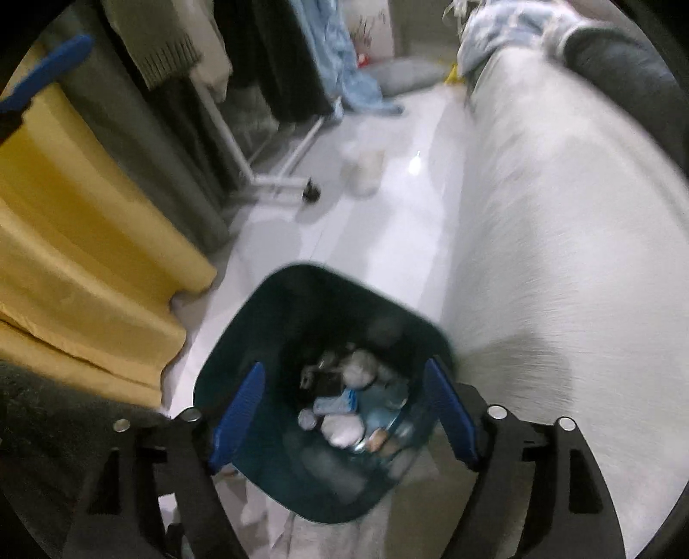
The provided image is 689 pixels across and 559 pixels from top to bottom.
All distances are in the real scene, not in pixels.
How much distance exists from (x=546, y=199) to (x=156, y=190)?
0.644 metres

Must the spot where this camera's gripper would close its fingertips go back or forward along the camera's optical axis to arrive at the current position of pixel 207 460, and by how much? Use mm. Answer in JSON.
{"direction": "back", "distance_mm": 73}

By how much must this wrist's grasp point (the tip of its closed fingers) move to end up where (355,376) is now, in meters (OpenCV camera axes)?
(0.020, 0.117, 0.321)

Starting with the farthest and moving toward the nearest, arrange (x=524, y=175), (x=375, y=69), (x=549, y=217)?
(x=375, y=69)
(x=524, y=175)
(x=549, y=217)

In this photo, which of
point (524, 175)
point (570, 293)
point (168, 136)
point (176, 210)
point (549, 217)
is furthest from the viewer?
point (176, 210)

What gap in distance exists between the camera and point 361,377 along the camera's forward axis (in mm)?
450

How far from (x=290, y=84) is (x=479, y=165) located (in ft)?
1.100

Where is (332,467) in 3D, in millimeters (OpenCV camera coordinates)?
(-21, 320, 400)

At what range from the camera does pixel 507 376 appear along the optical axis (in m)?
0.114

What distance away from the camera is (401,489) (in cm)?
17.0

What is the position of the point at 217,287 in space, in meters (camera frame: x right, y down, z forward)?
(-0.329, -0.005, 0.638)

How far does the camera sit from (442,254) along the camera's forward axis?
57.1 centimetres

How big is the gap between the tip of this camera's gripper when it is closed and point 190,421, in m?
0.080

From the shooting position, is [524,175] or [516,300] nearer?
[516,300]

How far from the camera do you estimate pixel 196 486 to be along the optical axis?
4.4 cm

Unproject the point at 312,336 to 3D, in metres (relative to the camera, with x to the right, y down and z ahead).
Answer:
(-0.050, 0.075, 0.420)

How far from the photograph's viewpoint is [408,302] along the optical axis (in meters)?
0.538

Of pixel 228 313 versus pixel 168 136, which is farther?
pixel 228 313

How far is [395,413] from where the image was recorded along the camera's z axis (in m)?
0.439

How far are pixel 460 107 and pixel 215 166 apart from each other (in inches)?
38.44

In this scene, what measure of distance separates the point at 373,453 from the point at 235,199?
0.797 meters

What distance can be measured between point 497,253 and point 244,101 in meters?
0.688

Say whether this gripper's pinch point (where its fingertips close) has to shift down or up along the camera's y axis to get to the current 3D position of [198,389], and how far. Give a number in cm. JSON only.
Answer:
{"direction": "down", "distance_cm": 6.7}

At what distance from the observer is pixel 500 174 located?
0.204m

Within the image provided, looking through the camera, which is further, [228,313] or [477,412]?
[228,313]

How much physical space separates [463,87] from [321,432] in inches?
59.64

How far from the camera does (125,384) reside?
42.8 cm
